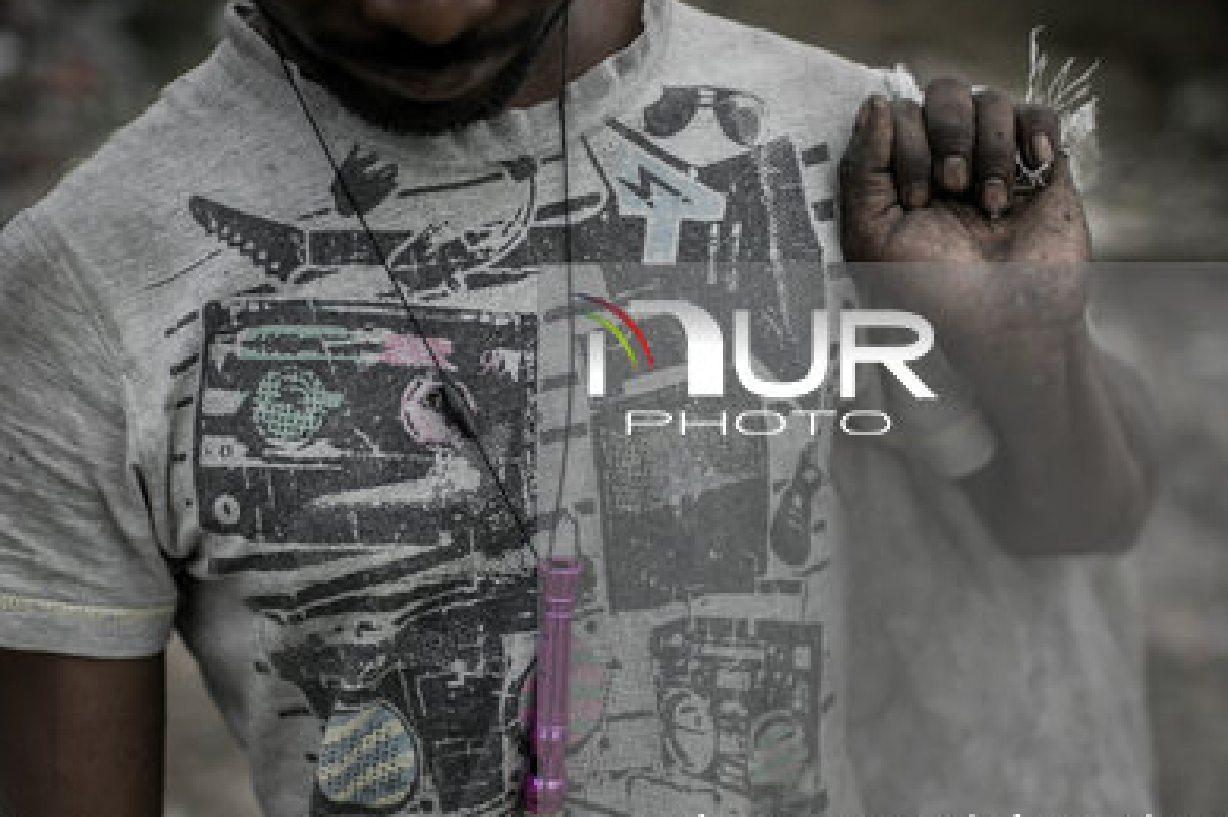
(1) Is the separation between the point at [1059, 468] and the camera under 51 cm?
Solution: no
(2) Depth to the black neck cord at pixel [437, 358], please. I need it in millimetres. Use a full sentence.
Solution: The range from the camera to the black neck cord at pixel [437, 358] is 685 mm.
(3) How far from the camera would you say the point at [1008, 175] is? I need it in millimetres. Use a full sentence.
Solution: Relative to the camera, the point at [1008, 175] sits at a depth of 689 mm.
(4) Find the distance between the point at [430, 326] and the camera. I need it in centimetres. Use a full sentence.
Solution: The z-distance from the camera to the point at [430, 326] is 68.4 cm.
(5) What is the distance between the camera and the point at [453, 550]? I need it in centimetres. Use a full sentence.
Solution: The distance between the lens and the point at [453, 550] is 69.3 cm.
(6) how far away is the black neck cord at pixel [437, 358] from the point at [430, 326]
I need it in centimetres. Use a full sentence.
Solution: The straight-line distance between the point at [430, 326] and the black neck cord at pixel [437, 358] is 1.3 cm.
